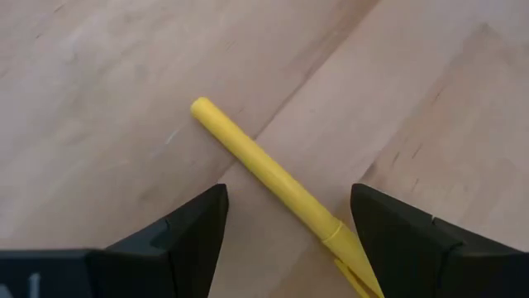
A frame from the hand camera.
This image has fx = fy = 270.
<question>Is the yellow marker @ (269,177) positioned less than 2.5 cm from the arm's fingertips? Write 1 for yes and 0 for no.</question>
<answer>1</answer>
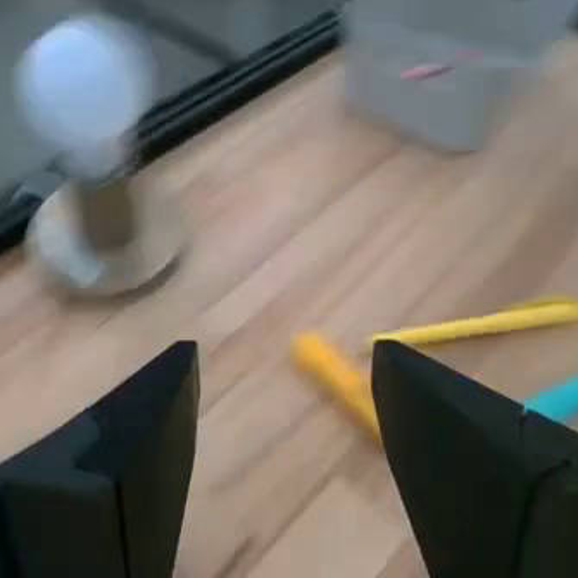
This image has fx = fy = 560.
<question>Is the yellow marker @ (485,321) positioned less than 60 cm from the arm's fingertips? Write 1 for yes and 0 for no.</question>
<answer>1</answer>
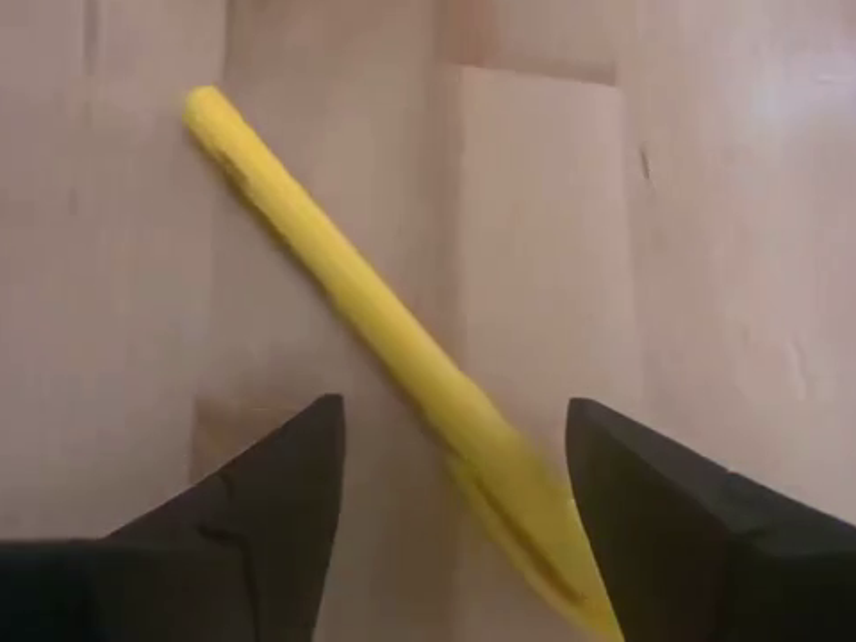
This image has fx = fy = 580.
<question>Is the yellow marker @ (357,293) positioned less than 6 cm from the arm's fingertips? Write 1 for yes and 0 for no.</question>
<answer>1</answer>
